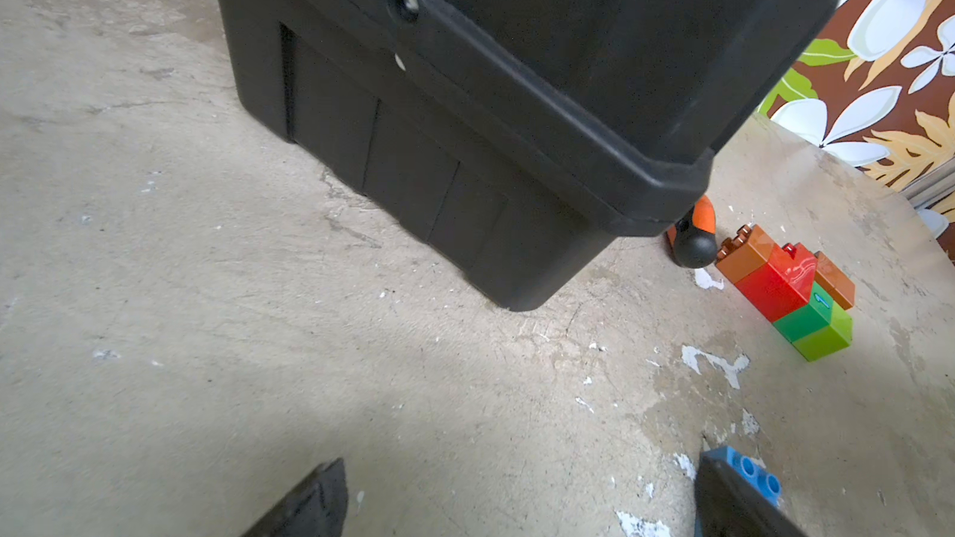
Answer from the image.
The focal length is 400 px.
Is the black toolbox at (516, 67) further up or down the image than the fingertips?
up
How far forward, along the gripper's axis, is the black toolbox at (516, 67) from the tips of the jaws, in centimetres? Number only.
6.5
